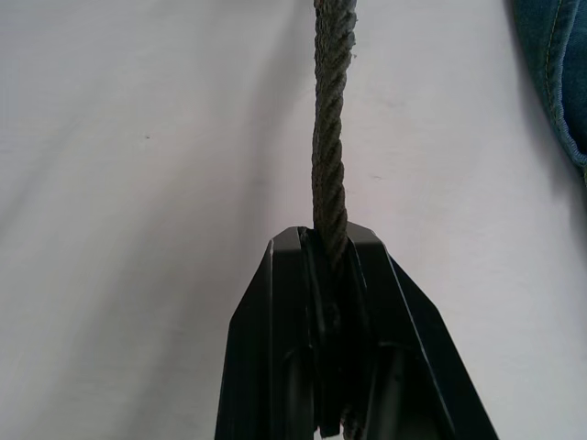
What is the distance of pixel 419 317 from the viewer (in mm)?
61

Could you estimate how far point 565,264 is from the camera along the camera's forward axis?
17.5 centimetres

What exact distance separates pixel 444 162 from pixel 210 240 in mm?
127

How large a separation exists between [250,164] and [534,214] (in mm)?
148

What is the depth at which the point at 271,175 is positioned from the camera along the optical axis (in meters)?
0.184

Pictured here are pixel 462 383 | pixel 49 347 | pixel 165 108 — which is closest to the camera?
pixel 462 383

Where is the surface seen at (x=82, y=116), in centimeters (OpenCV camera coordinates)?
(-11.6, -5.3, 19.4)

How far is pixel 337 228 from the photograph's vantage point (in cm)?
7.3

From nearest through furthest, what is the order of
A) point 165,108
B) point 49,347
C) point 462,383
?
point 462,383 → point 49,347 → point 165,108

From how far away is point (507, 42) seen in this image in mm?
224

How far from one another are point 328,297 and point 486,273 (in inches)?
5.32

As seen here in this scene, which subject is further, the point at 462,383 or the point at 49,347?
the point at 49,347

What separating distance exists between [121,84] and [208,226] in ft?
0.333

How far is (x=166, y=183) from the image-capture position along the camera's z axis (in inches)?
7.12

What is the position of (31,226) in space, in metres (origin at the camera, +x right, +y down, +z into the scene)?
(-0.127, 0.006, 0.172)

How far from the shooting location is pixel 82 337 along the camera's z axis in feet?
0.505

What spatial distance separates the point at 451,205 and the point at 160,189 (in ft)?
0.483

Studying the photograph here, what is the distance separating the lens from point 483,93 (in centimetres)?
20.8

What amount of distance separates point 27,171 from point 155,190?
0.068m

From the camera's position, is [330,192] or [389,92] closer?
[330,192]

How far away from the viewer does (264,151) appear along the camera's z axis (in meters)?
0.188

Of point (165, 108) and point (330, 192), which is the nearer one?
point (330, 192)

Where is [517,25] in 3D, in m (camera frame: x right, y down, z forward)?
(0.142, -0.120, 0.226)
